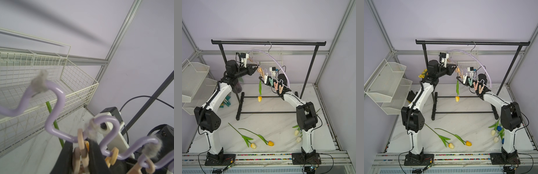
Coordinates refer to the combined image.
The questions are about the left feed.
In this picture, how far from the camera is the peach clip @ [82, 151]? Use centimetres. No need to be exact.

approximately 8 cm

